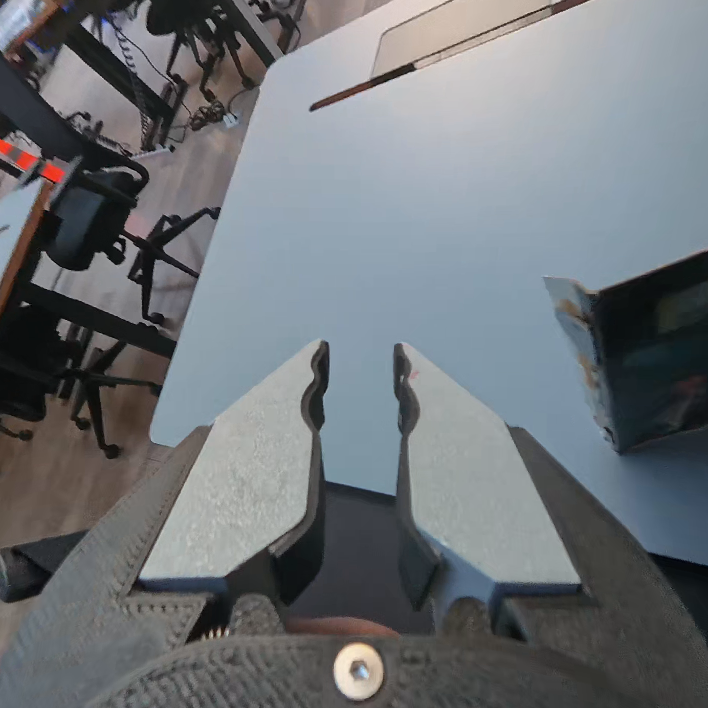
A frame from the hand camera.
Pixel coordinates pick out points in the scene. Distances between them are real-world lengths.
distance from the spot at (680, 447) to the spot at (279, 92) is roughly 83.8 cm
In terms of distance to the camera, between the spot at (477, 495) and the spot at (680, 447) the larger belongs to the spot at (680, 447).
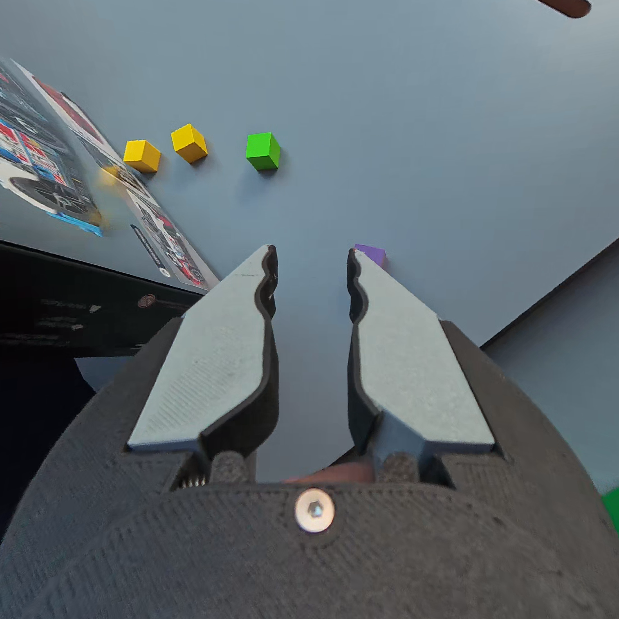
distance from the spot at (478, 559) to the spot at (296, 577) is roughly 2.5 cm
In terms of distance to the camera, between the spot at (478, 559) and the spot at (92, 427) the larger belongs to the spot at (92, 427).
